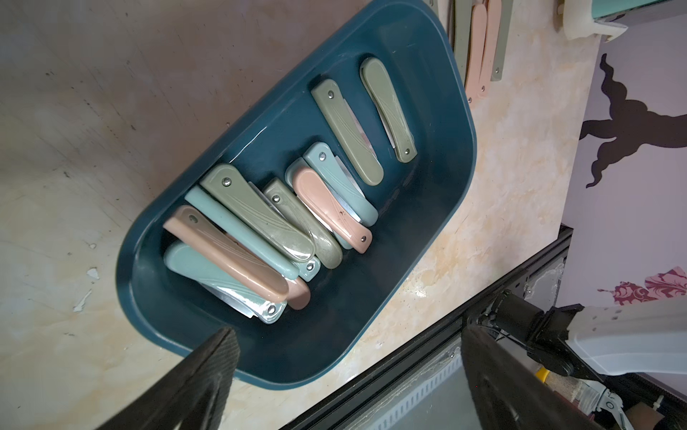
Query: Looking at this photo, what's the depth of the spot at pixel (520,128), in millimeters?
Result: 359 millimeters
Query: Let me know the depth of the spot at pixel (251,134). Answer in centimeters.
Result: 17.2 centimeters
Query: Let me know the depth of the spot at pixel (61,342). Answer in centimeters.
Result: 14.9 centimeters
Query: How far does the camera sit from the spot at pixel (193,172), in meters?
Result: 0.112 meters
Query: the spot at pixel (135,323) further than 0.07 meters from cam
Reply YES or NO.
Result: YES
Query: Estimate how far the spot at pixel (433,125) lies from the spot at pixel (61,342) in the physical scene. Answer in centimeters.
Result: 30.8 centimeters
